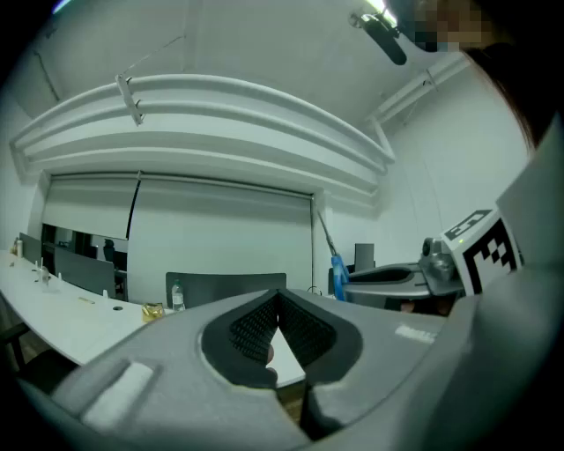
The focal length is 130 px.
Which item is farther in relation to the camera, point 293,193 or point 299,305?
point 293,193

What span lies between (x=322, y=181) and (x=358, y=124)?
1465mm

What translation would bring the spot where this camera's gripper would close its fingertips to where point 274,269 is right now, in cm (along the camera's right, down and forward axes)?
(-6.3, 38.2, 110.6)

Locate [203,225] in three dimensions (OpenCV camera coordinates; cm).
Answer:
(-66.2, 1.6, 104.7)

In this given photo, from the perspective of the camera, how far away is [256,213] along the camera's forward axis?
49.37 inches

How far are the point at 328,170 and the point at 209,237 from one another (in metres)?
1.412

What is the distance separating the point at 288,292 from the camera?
98 millimetres

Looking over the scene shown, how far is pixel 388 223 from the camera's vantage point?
159.1cm

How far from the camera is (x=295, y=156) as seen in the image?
1208mm

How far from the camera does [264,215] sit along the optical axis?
4.217 feet

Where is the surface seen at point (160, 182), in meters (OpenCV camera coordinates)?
(-1.096, -0.380, 0.948)

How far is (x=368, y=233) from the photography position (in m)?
1.622

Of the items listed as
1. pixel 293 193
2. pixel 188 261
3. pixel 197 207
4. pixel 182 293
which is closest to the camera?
pixel 182 293

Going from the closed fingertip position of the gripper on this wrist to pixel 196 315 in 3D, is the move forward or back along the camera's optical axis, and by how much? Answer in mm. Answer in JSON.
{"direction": "back", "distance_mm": 50}

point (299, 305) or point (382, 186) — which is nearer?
point (299, 305)

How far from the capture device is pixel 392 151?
1.207 meters

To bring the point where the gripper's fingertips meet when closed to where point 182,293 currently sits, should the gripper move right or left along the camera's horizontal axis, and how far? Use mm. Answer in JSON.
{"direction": "left", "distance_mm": 620}

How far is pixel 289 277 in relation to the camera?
4.131ft

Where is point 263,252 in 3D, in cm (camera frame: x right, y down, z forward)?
(-15.2, 26.3, 120.9)

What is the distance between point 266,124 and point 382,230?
196.0 cm

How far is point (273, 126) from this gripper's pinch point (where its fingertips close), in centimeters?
107.7

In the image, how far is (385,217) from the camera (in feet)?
5.349

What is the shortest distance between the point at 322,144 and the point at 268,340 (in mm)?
1285

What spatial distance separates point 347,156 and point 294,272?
50.75 inches

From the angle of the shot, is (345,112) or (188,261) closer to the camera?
(188,261)

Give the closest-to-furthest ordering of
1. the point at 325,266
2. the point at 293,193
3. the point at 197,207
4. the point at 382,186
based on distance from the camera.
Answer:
the point at 197,207 → the point at 325,266 → the point at 293,193 → the point at 382,186

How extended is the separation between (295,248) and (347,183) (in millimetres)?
1133
